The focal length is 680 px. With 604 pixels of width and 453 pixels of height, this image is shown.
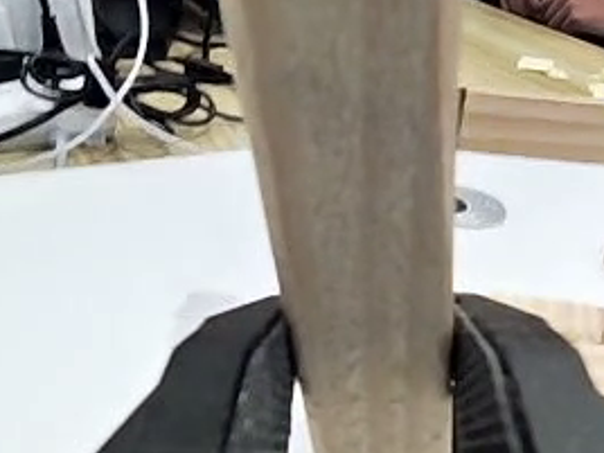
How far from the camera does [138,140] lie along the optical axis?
1.652 ft

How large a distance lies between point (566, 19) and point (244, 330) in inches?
39.78

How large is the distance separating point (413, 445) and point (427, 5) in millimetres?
61

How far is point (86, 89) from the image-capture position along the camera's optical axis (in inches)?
19.53

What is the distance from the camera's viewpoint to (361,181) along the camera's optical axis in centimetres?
7.5

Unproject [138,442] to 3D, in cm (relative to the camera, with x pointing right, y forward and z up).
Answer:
(-1.6, 6.7, -2.1)

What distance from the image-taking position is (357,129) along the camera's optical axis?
7.3cm

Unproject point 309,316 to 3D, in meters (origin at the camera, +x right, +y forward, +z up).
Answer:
(0.001, 0.086, -0.011)

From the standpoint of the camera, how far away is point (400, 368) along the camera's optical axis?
0.09m

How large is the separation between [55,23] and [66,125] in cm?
10.1

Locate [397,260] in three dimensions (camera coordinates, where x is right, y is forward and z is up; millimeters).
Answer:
(11, 80, -4)

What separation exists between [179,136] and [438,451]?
431mm

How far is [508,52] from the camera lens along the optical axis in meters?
0.80

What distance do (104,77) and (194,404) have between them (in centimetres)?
46.0

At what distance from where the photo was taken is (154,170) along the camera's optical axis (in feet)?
1.48

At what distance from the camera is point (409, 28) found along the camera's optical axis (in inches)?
2.65

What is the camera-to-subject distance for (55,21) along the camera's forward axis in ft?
1.78
